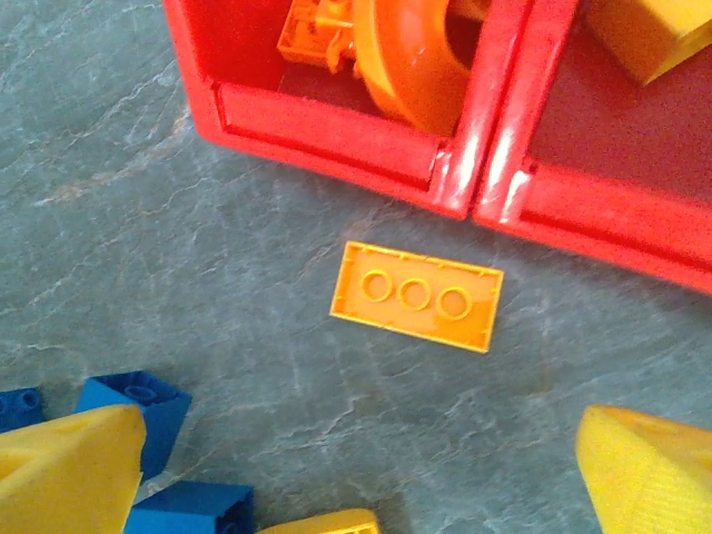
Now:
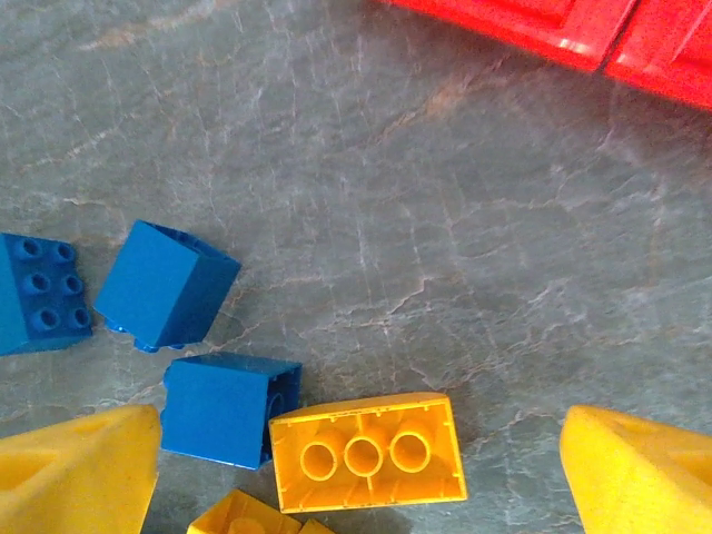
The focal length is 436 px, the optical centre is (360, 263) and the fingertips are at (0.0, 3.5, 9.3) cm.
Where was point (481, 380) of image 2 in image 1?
[412, 489]
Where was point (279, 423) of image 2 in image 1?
out of view
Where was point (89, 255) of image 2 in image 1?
[54, 397]
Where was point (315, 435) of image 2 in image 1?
out of view
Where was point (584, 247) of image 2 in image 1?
[487, 360]
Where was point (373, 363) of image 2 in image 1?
[315, 481]
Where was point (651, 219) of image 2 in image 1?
[539, 330]
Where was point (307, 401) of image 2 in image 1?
[261, 522]
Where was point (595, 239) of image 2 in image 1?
[495, 352]
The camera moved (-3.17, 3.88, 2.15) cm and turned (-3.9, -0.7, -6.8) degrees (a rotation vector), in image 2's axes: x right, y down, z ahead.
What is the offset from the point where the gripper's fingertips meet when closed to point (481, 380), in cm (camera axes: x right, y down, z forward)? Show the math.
Same point in image 1: (412, 489)
Lens distortion: small
Without the rotation = (412, 489) rotated by (3.9, 0.7, 6.8) degrees = (391, 458)
Disparity in x = 391 - 481 = -90 px
Pixels from centre = 391 - 360 = 31 px
Depth = (focal length · move right - pixels from centre · move ahead) / disparity = (436 · (-3.17) - 31 · 2.15) / (-90) = (-1382.12 - 66.65) / (-90) = -1448.77 / (-90) = 16.1 cm
Right of the camera = (x - centre x) · depth / focal length = (481 - 360) · 16.1 / 436 = 4.5 cm
Down from the camera = (y - centre y) · depth / focal length = (380 - 263) · 16.1 / 436 = 4.3 cm
From the fingertips = (right, down, depth) - fingertips = (4.5, 4.3, 16.1) - (0.0, 3.5, 9.3) = (4.5, 0.8, 6.8) cm
Between the fingers? no
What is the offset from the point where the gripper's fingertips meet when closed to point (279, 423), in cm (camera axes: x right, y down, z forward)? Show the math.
Same point in image 1: out of view, so can't triangulate
Estimated depth ≈ 15.0 cm
Right of the camera = (x - centre x) · depth / focal length = (279 - 360) · 15.0 / 436 = -2.8 cm
Down from the camera = (y - centre y) · depth / focal length = (423 - 263) · 15.0 / 436 = 5.5 cm
From the fingertips = (right, down, depth) - fingertips = (-2.8, 5.5, 15.0) - (0.0, 3.5, 9.3) = (-2.8, 2.0, 5.7) cm
Between the fingers? no
